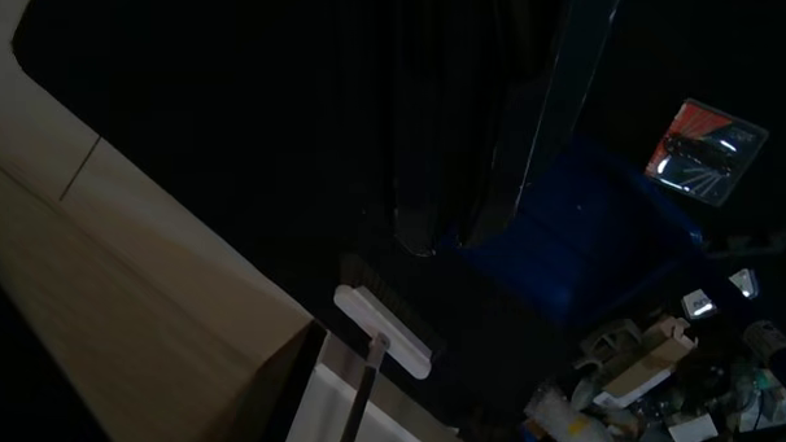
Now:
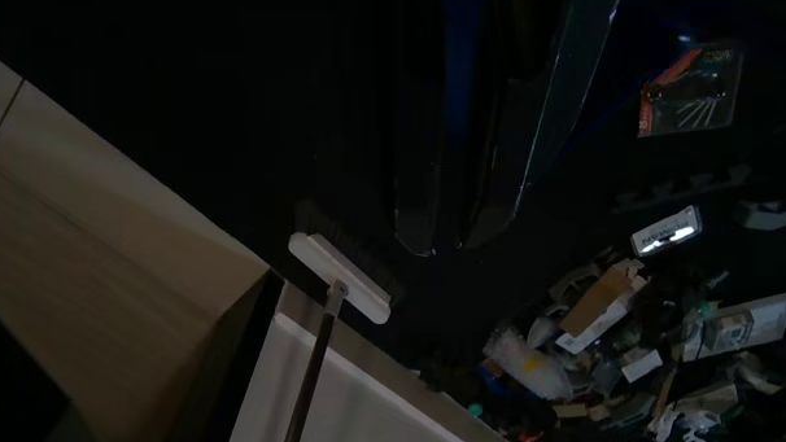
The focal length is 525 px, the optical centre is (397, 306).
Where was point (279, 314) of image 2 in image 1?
[320, 365]
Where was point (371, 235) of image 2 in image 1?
[415, 289]
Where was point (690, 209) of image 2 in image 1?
[745, 272]
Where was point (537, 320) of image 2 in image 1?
[582, 382]
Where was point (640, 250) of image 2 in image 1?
[691, 313]
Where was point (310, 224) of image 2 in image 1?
[355, 277]
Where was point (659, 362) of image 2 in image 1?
[714, 431]
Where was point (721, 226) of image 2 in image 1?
[780, 291]
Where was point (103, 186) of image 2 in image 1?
[160, 235]
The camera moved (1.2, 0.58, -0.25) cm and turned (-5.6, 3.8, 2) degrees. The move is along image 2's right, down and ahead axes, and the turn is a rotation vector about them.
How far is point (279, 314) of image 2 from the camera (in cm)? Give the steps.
Match in image 1: (320, 365)
Lens distortion: small
With the camera's turn undone = (320, 365) rotated by (5.6, -3.8, -2) degrees = (286, 317)
Disparity in x = 286 − 279 = 7 px, too small to triangulate
Estimated depth ≈ 87.5 cm
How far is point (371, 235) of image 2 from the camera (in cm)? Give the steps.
Match in image 1: (415, 289)
Lens distortion: small
With the camera's turn undone = (415, 289) rotated by (5.6, -3.8, -2) degrees = (379, 237)
Disparity in x = 379 − 371 = 8 px, too small to triangulate
Estimated depth ≈ 87.6 cm
